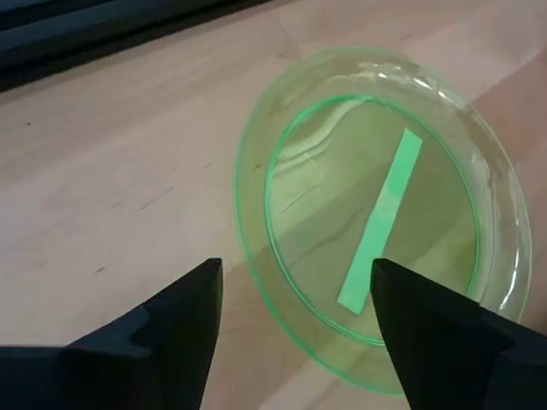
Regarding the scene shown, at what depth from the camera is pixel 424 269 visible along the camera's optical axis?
18.0 cm

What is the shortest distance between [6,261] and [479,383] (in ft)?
0.444

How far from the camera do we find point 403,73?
0.689 ft

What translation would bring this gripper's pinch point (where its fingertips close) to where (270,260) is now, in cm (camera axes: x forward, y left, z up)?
(4.2, 0.8, -0.3)

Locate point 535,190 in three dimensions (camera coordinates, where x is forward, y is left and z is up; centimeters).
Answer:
(22.6, -15.8, 0.9)

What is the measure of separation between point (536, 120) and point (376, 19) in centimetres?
12.8

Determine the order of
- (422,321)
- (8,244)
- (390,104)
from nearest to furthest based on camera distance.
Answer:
(422,321)
(8,244)
(390,104)

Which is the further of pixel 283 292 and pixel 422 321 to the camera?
pixel 283 292

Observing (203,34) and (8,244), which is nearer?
(8,244)

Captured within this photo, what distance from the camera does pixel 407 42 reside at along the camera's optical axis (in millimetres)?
218

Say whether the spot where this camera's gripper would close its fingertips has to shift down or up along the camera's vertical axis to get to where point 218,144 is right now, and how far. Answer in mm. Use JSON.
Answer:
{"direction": "up", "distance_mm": 46}

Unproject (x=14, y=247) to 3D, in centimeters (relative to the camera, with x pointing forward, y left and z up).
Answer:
(12.0, 8.7, -1.4)

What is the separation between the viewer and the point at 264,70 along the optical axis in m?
0.175

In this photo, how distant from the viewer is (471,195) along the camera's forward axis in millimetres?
205

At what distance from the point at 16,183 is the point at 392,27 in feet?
0.680

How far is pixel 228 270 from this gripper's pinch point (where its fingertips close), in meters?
0.043

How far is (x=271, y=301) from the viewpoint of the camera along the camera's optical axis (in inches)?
5.80

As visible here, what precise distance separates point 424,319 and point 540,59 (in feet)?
0.904

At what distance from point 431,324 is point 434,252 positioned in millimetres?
119

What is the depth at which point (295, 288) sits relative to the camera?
152 millimetres

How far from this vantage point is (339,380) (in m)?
0.149

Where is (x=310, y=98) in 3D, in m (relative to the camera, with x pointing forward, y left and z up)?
(0.181, -0.018, 0.052)

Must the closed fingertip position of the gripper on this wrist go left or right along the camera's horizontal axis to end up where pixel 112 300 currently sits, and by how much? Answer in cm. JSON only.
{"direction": "left", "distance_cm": 6.3}

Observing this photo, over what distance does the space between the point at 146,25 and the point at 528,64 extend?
25.4 centimetres

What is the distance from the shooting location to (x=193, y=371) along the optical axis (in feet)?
0.250

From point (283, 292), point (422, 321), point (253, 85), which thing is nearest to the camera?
point (422, 321)
